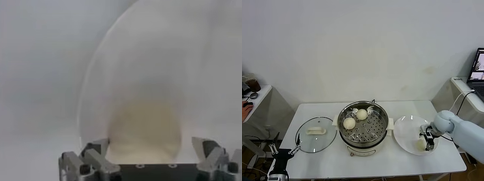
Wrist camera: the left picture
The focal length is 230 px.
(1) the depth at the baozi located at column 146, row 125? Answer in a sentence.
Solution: Seen from the camera, the baozi located at column 146, row 125 lies at a depth of 24.4 cm.
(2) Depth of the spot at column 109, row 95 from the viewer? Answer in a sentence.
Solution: The spot at column 109, row 95 lies at roughly 24.0 cm from the camera.
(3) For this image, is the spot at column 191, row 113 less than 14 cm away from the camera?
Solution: No
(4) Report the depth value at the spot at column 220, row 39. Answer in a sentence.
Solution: The distance between the lens and the spot at column 220, row 39 is 24.0 cm.
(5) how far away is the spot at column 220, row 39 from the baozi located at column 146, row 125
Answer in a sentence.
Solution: The Euclidean distance from the baozi located at column 146, row 125 to the spot at column 220, row 39 measures 12.6 cm.
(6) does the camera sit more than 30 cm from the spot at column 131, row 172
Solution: No
